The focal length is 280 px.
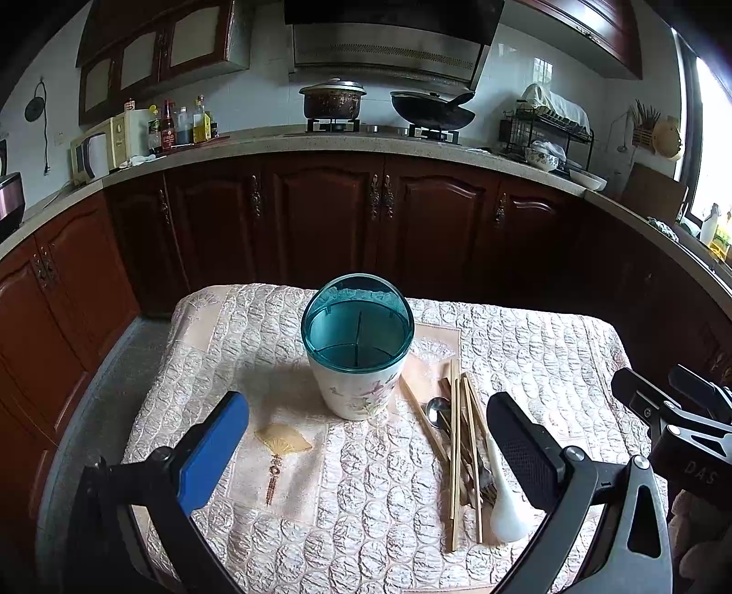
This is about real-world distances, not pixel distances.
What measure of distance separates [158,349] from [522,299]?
65.77 inches

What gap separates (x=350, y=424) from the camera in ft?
1.102

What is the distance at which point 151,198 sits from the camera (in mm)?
794

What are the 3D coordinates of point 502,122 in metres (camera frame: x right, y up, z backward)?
(0.717, 1.005, -1.087)

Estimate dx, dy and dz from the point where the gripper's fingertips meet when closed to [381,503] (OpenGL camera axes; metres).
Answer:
(0.017, -0.169, -0.122)

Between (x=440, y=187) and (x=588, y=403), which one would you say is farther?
(x=440, y=187)

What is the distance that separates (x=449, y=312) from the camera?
0.446 metres

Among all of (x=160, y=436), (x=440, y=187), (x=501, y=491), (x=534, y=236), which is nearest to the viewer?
(x=501, y=491)

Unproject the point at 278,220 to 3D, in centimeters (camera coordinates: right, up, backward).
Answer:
(-30.3, 32.7, -90.7)

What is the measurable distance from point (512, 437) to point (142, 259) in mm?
1403

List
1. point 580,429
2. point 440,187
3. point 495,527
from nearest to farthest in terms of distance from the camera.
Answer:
point 495,527 < point 580,429 < point 440,187

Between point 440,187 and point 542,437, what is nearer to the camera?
point 542,437

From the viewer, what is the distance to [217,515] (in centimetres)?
21.6

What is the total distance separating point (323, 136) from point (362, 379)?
762mm

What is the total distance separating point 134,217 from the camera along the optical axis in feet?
2.718

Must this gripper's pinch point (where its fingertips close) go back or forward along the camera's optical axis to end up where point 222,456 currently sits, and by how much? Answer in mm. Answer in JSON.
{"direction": "back", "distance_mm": 47}

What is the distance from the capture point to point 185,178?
0.773m

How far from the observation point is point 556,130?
3.280ft

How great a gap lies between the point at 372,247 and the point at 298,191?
0.325 meters

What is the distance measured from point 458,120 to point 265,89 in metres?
0.951

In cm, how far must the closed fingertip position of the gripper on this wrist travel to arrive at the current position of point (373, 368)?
13.5

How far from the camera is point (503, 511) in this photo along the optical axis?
9.00 inches

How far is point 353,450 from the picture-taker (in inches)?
12.01

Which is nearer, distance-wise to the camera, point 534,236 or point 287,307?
point 287,307

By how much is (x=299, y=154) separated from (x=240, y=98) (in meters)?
0.780

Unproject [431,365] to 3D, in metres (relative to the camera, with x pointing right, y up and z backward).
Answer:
(0.100, -0.078, -0.414)

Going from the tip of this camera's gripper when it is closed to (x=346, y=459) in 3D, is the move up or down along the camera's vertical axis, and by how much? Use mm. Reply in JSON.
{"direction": "down", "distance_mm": 134}
